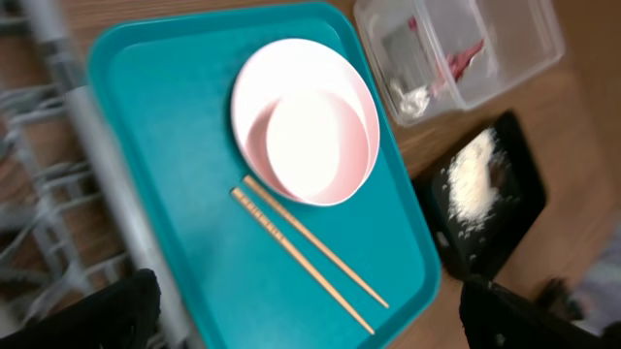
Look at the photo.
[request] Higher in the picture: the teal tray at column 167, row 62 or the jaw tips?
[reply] the teal tray at column 167, row 62
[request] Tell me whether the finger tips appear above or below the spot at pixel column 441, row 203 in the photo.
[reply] below
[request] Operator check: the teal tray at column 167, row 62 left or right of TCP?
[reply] left
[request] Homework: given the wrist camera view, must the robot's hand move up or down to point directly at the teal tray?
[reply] up
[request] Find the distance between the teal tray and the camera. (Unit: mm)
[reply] about 297mm
